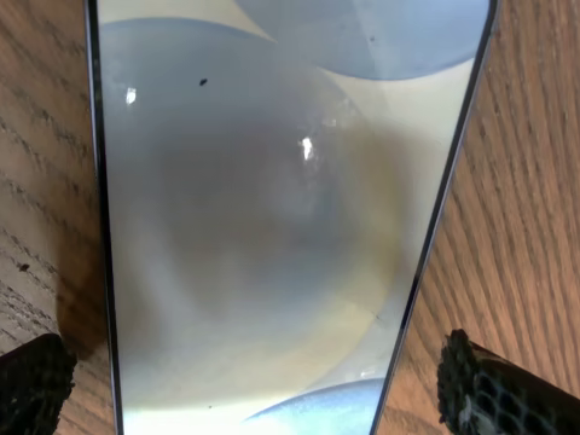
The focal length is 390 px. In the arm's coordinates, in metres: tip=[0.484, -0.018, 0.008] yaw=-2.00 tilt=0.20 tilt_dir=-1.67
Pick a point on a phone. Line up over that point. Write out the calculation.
Phone: pixel (280, 106)
Going straight down, the gripper lands at: (251, 340)
Error right in the image ≈ 0.006 m
Error up in the image ≈ 0.058 m
Image right, in the arm's axes = (cos(yaw), sin(yaw)) = (cos(-2.00), sin(-2.00)) = (-0.416, -0.909)
Image up, in the arm's axes = (-sin(yaw), cos(yaw)) = (0.909, -0.416)
Move = error right × image right + error up × image up = 0.006 × (-0.416, -0.909) + 0.058 × (0.909, -0.416) = (0.050, -0.030) m
Target = tip + move = (0.484, -0.018) + (0.050, -0.030) = (0.534, -0.048) m
Length of the move = √(0.050² + (-0.030)²) = 0.058 m
Lined up to begin with (within 0.02 m)? 0.058 ≥ 0.02, so no
